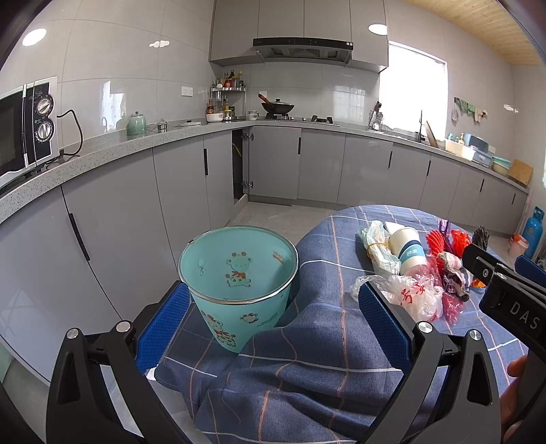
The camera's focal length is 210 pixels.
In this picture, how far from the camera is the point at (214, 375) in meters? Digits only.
0.35

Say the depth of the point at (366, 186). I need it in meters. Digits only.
1.76

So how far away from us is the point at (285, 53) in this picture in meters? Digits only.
1.64

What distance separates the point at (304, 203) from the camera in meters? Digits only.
1.97

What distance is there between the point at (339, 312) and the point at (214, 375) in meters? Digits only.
0.31

